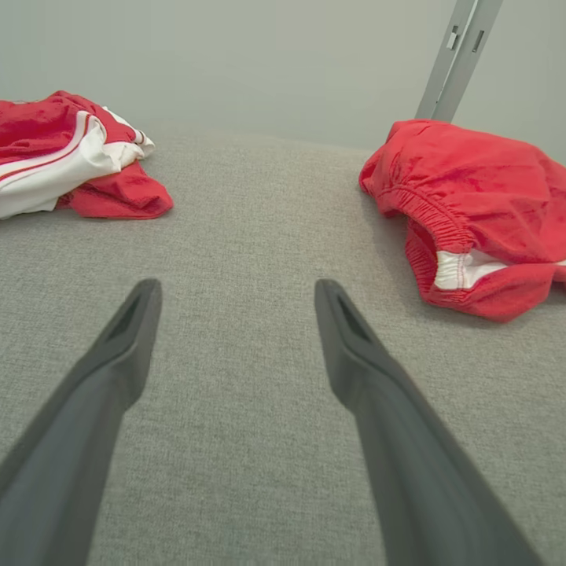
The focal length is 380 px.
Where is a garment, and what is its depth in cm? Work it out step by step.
Pixel: (49, 154)
Edge pixels: (36, 101), (43, 210)
Size in pixels = √((43 − 36)² + (210 − 101)²) = 109 px
True size ≈ 7.9 cm
Distance = focal length × true size ÷ size in pixels = 380 × 7.9 ÷ 109 = 27.5 cm
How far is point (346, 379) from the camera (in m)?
0.079
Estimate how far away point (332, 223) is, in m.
0.318
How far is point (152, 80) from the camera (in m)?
0.748
